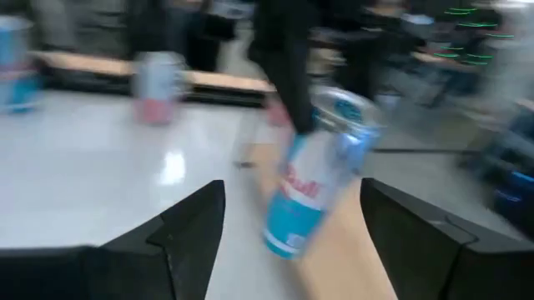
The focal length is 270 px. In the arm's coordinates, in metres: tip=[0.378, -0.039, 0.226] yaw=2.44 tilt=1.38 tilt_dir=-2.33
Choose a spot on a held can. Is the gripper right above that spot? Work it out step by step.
Held can: pixel (310, 187)
Going straight down, the gripper lands: below the image
Error right in the image ≈ 0.030 m
Error up in the image ≈ 0.057 m
Image right, in the arm's axes = (cos(yaw), sin(yaw)) = (cos(2.44), sin(2.44)) = (-0.764, 0.645)
Image up, in the arm's axes = (-sin(yaw), cos(yaw)) = (-0.645, -0.764)
Move = error right × image right + error up × image up = 0.030 × (-0.764, 0.645) + 0.057 × (-0.645, -0.764) = (-0.060, -0.024) m
New position = tip + move = (0.378, -0.039) + (-0.060, -0.024) = (0.318, -0.063) m
Length of the move = √((-0.060)² + (-0.024)²) = 0.065 m
Lined up (within 0.02 m)? 0.065 ≥ 0.02, so no
